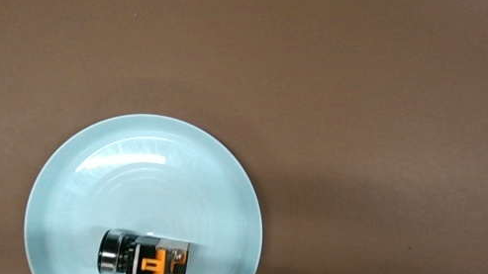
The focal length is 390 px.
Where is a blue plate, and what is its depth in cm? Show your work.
Location: (153, 175)
Edges: (25, 232), (261, 232)
Size in the image = 261 - 25 = 236 px
Real size ≈ 18.6 cm
Distance = focal length · real size / size in the image = 390 · 18.6 / 236 = 30.7 cm
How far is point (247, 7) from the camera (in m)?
0.307
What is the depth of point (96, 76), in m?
0.310
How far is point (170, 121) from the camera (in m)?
0.294
